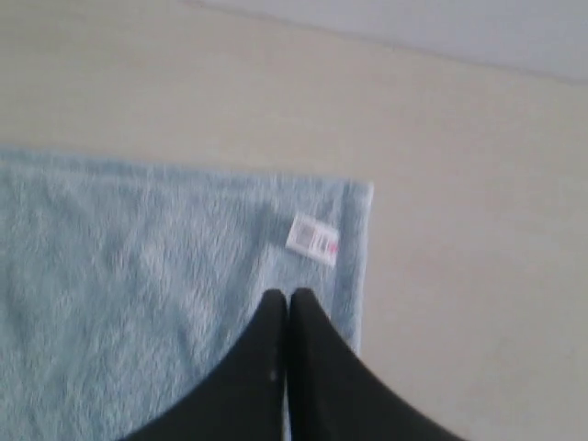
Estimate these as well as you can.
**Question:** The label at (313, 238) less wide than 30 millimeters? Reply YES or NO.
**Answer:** NO

